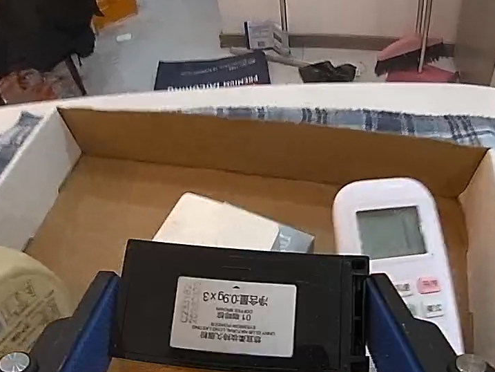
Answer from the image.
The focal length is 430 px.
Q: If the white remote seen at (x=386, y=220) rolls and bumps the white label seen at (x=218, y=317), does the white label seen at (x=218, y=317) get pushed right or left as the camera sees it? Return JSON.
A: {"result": "left"}
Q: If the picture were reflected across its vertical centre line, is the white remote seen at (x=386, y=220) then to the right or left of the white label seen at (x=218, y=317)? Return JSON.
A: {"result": "left"}
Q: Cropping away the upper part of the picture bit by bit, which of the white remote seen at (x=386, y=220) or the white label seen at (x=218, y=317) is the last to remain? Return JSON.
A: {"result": "the white label"}
